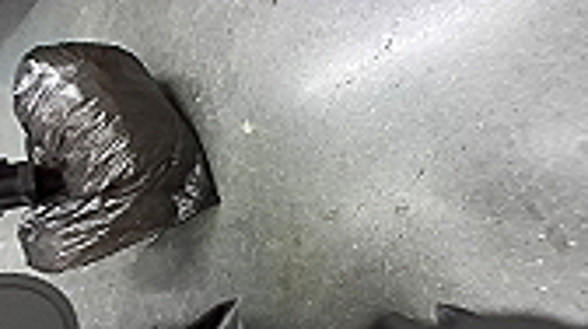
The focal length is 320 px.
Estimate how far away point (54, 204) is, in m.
0.405
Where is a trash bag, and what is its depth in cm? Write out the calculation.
Location: (99, 131)
Edge pixels: (61, 42), (128, 245)
Apparent size = √((128 - 61)² + (245 - 42)²) = 214 px
Real size ≈ 27.6 cm
Depth = focal length · real size / apparent size = 320 · 27.6 / 214 = 41.3 cm
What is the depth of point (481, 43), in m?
0.299
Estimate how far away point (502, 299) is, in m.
0.289
